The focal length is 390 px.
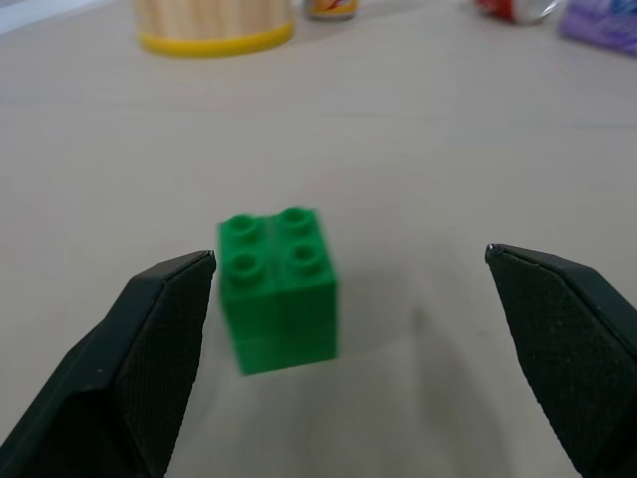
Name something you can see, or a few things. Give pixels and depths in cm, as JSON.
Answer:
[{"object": "small green studded plastic cube", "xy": [279, 290], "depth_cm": 10.6}]

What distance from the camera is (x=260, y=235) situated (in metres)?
0.123

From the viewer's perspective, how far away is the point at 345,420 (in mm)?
114

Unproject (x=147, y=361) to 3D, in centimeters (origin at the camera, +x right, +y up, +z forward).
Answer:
(-2.8, -2.0, 6.4)

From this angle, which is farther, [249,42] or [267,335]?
[249,42]

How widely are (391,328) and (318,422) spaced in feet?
0.140

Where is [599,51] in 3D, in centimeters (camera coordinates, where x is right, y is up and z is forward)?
(25.6, 17.2, 35.3)

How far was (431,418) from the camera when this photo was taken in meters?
0.113

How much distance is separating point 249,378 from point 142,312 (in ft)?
0.228

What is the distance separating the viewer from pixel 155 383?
6.6 cm

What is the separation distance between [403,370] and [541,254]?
0.200ft

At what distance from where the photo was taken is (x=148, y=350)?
0.210ft

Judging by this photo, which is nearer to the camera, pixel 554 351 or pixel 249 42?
pixel 554 351

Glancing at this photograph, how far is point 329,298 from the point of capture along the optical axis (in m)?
0.111

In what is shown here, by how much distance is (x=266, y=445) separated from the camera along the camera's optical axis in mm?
107

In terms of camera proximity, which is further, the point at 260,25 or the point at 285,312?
the point at 260,25

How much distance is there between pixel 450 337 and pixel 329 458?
0.058 metres

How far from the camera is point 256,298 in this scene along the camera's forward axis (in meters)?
0.106
